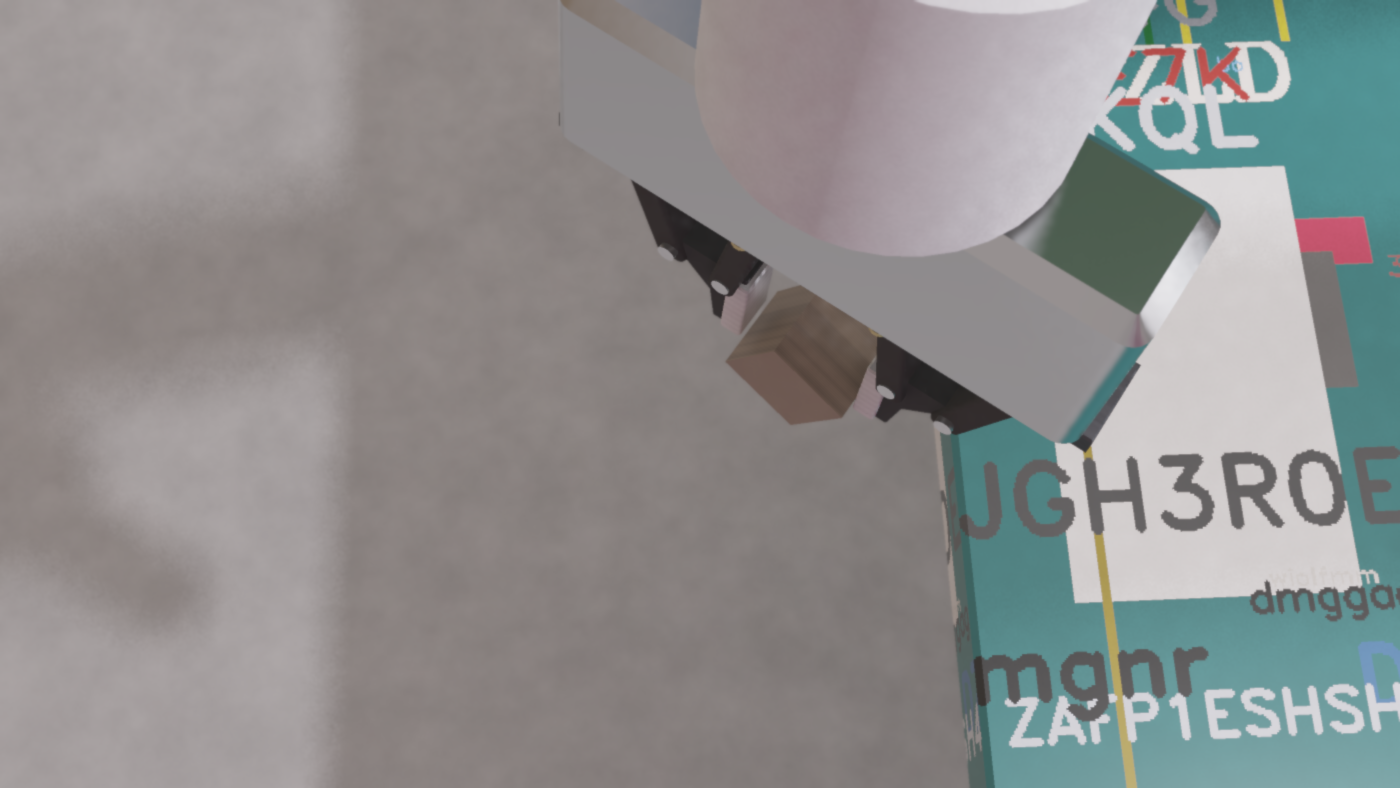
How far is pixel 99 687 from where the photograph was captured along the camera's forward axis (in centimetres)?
130.7

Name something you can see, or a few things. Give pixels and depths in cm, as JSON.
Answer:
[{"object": "cube", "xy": [805, 356], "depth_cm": 39.4}]

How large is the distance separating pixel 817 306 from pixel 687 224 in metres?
0.036

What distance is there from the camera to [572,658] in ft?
4.330

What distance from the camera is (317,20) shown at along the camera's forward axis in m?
1.521

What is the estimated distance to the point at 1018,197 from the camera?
280 millimetres

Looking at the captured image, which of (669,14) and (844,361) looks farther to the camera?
(844,361)

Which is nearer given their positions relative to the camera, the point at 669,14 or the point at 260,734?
the point at 669,14

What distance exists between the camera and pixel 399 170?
4.819 feet

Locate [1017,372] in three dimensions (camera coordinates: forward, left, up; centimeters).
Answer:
(32.1, -6.0, 0.4)

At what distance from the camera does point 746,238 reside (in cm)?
34.2

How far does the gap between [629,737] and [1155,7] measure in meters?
0.870

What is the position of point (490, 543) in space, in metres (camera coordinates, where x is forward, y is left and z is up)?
(1.352, 0.167, -0.120)

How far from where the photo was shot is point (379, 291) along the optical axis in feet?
4.685

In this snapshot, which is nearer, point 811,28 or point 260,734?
point 811,28

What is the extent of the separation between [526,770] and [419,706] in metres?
0.097

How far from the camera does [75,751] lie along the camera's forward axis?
4.230ft

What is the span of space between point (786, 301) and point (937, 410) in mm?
50
